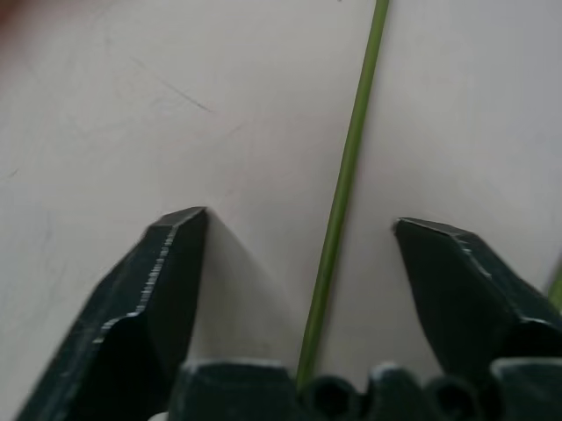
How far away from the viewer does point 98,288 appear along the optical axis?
0.204ft

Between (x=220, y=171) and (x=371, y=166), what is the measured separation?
46mm

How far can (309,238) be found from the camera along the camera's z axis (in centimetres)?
10.1

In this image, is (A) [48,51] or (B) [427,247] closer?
(B) [427,247]

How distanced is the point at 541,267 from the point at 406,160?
0.049 m

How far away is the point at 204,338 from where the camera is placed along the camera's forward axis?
3.74 inches

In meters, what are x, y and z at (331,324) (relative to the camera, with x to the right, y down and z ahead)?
(0.015, 0.031, 0.094)

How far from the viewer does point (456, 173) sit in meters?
0.105

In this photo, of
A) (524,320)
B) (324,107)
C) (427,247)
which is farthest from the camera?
(324,107)

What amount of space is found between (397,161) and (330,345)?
5.6cm

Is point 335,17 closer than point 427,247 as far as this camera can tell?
No

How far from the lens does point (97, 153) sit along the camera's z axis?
11.3 centimetres

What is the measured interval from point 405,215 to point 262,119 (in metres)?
0.053

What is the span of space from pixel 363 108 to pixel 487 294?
0.067m

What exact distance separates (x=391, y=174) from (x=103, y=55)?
10.5 cm

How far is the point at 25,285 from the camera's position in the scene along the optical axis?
0.102m

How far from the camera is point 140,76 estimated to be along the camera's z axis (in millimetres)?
118

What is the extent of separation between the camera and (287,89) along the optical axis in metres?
0.113

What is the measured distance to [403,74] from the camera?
0.110 metres

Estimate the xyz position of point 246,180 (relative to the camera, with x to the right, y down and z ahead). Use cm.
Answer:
(-1.0, -0.9, 10.7)

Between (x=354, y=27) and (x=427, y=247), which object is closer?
(x=427, y=247)

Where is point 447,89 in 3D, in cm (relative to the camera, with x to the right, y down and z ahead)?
(5.4, -3.8, 11.0)

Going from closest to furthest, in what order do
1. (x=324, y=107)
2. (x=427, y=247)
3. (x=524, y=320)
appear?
(x=524, y=320) → (x=427, y=247) → (x=324, y=107)
